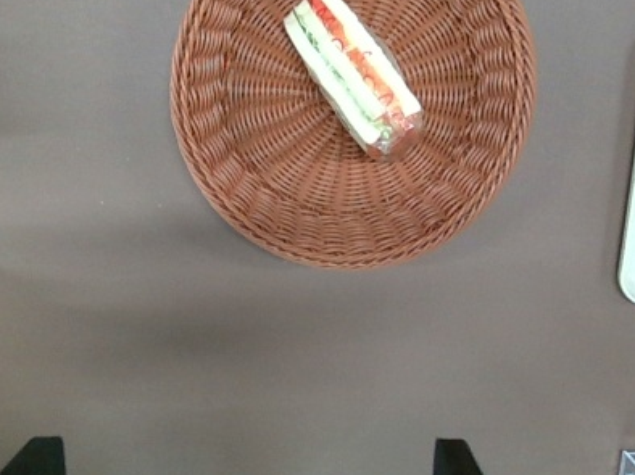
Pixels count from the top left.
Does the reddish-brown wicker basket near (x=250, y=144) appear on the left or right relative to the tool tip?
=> My answer: left.
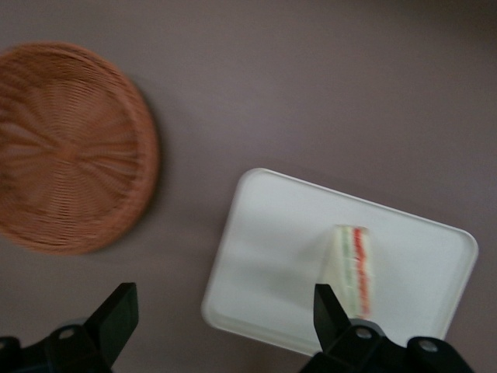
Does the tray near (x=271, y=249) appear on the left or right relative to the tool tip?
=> My answer: right.
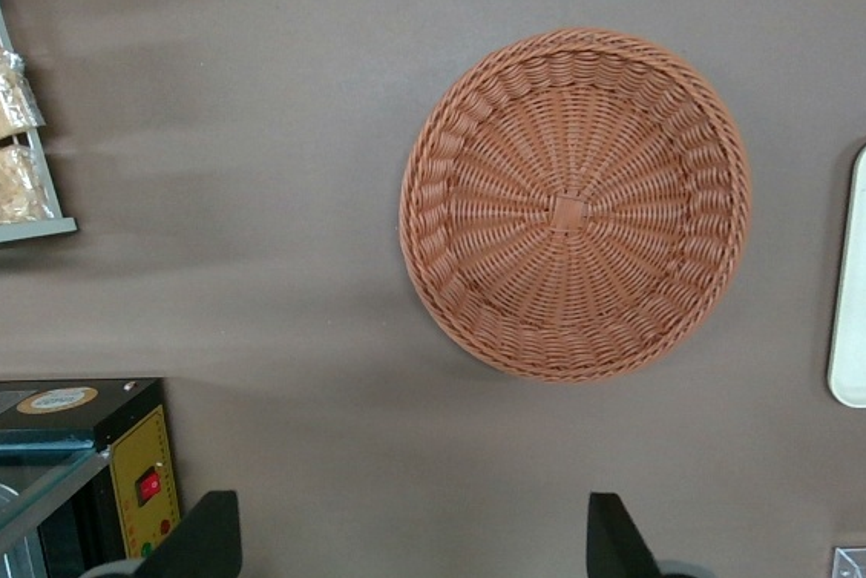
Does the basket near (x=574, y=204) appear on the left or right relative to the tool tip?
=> My answer: right.
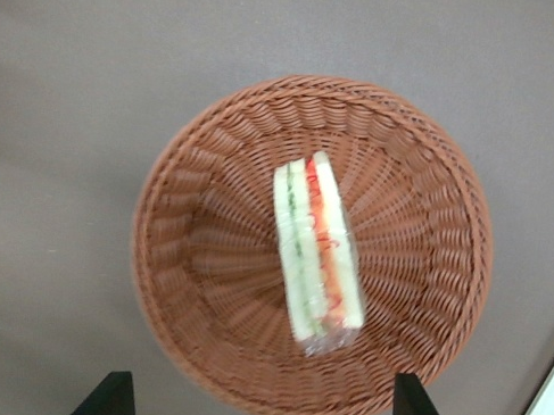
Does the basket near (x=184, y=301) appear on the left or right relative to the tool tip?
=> My answer: left.
